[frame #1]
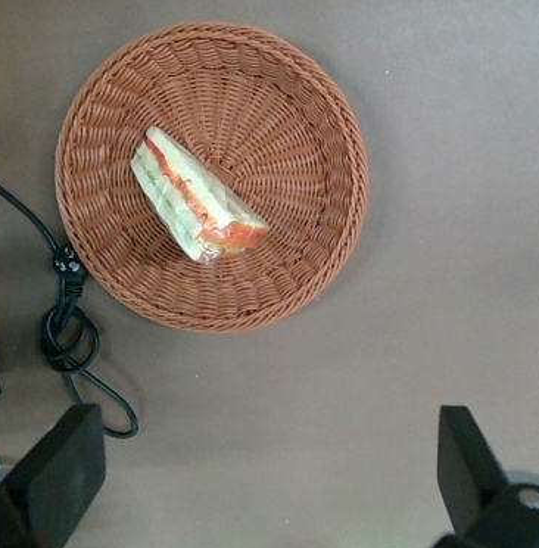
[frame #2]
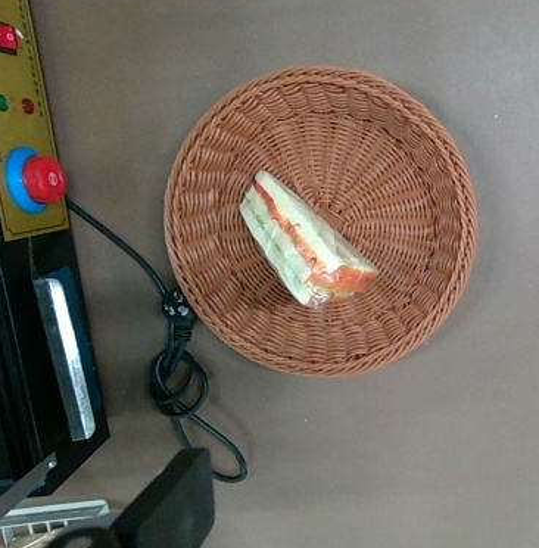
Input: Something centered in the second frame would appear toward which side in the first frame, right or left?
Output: left
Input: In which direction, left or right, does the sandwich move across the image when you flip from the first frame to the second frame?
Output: right
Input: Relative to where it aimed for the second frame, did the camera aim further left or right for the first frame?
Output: right
